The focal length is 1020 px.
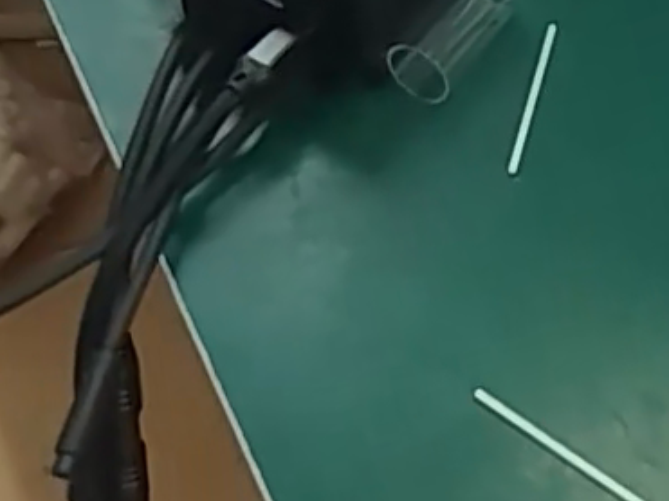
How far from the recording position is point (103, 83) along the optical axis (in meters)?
0.315

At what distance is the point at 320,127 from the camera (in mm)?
307

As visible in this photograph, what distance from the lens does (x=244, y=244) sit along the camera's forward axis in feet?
0.955

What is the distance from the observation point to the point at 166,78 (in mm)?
309

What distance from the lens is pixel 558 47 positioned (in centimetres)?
32.2

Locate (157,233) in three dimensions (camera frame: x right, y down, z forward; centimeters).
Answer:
(-4.4, -0.5, 27.8)

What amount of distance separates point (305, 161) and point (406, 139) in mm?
30

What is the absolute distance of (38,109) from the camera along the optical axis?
3.682ft

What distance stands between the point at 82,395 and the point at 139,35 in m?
0.117

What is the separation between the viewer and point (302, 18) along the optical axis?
29.8 cm

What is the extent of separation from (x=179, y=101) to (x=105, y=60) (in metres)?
0.031

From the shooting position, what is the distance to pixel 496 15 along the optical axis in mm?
316

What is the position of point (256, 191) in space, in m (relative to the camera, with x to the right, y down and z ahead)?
(-0.021, -0.017, 0.300)

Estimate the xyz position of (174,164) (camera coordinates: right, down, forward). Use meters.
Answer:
(-0.041, -0.023, 0.286)

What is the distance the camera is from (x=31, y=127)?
1.121 metres

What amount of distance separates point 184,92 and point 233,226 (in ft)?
0.140

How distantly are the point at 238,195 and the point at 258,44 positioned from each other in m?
0.044

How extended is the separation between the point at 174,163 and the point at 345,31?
6.0 centimetres
